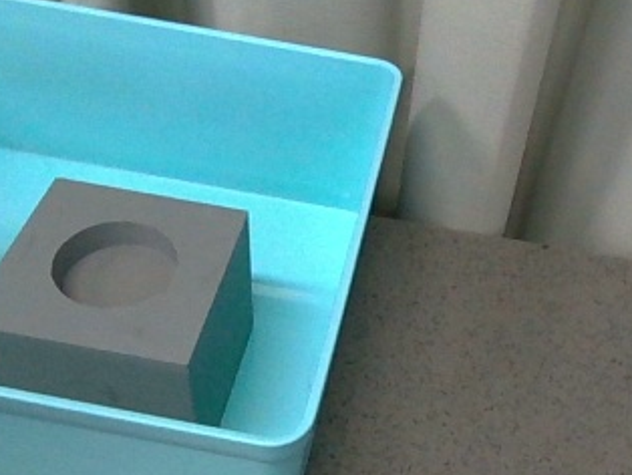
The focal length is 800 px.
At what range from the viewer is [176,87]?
1.509 ft

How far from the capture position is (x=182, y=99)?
465 mm

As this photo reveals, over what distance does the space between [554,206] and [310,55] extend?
0.596 ft

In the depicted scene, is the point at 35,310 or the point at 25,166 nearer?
the point at 35,310

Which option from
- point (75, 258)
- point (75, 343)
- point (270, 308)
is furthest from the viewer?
point (270, 308)

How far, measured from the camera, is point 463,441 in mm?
375

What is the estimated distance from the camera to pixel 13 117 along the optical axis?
0.497m

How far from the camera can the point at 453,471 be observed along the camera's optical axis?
362 millimetres

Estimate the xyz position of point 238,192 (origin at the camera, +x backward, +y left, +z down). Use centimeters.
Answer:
(-49.5, 4.5, -2.6)

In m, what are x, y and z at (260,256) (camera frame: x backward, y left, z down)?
(-0.460, 0.030, 0.012)

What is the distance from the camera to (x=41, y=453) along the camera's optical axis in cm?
30.0

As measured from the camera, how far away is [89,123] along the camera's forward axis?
1.603ft

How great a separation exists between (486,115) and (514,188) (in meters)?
0.059

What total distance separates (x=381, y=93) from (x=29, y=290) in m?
0.206

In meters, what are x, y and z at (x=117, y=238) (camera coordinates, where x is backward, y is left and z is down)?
(-0.362, 0.086, 0.001)

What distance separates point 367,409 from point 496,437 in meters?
0.065

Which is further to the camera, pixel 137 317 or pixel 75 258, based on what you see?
pixel 75 258

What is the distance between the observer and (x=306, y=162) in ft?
1.555

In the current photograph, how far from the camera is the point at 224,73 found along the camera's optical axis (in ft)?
1.471

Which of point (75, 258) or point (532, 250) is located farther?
point (532, 250)

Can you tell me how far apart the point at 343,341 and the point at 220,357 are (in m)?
0.086

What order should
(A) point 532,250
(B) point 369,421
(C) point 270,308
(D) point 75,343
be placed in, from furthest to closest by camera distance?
(A) point 532,250, (C) point 270,308, (B) point 369,421, (D) point 75,343

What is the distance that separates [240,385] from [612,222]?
248 mm
